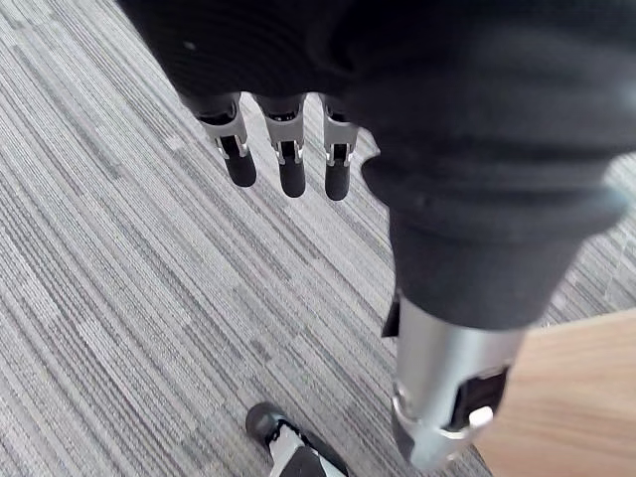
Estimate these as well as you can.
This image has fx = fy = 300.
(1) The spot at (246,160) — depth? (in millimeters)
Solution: 158 millimeters.
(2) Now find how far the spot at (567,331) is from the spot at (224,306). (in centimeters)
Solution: 48.7 centimeters.
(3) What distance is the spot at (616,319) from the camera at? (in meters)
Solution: 0.271 meters.
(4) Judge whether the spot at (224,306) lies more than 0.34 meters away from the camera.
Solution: Yes.
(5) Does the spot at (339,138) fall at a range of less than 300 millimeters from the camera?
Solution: Yes.
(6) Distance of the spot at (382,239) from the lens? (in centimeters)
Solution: 70.3 centimeters.
